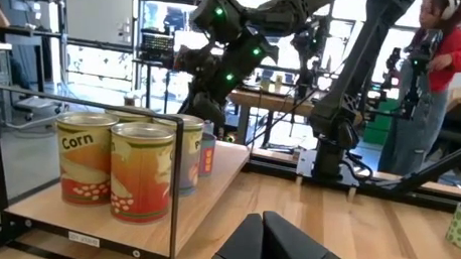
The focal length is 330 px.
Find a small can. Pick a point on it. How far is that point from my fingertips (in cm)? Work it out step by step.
Where the fingertips would meet: at (260, 226), depth ≈ 11.0 cm
Small can: at (83, 126), depth ≈ 34.9 cm
Ahead = object depth − fingertip depth = 34.9 − 11.0 = 23.9 cm
Right of the fingertips ≈ -16.9 cm
Down from the fingertips ≈ -6.5 cm
Distance = √(ahead² + right² + down²) = √(23.9² + (-16.9)² + (-6.5)²) = 30.0 cm
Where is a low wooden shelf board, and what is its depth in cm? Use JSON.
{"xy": [90, 221], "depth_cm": 35.5}
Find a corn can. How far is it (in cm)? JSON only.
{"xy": [192, 132], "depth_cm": 41.5}
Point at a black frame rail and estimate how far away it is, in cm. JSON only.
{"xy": [18, 225], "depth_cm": 37.2}
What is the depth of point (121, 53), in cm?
377.5
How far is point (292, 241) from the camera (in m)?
0.08
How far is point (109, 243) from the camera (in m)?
0.33
